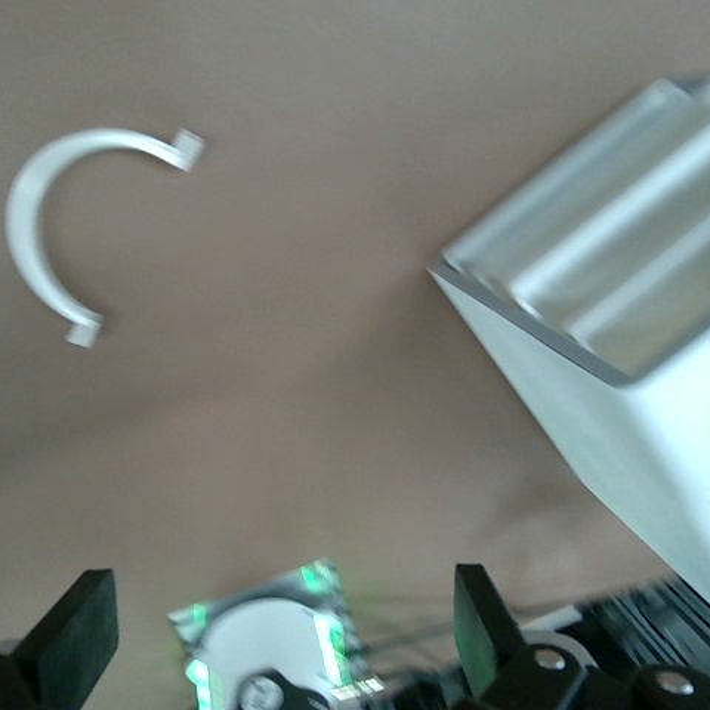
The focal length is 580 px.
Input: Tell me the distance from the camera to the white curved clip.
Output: 438 mm
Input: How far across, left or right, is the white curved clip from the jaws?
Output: 205 mm left
